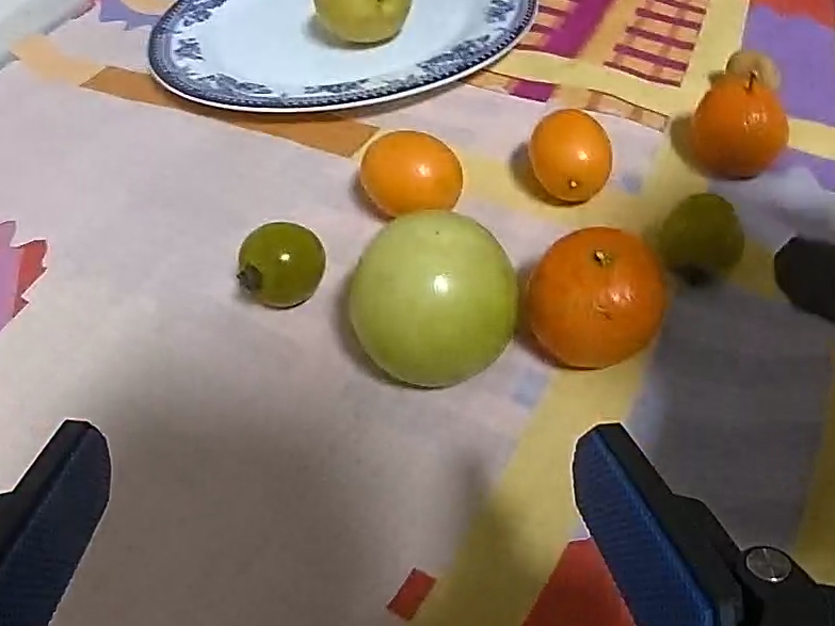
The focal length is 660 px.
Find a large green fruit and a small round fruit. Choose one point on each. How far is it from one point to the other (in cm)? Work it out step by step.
Large green fruit: at (433, 295), depth ~ 16.9 cm
Small round fruit: at (279, 267), depth ~ 20.8 cm
Offset across the image ~ 4.4 cm
Depth offset = 20.8 - 16.9 = 3.9 cm
Distance = sqrt(offset across the image**2 + depth offset**2) = sqrt(4.4**2 + 3.9**2) = 5.9 cm
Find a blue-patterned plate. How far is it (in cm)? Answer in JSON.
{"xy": [243, 41], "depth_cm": 35.7}
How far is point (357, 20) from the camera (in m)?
0.311
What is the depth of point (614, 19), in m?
0.325
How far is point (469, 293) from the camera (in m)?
0.170
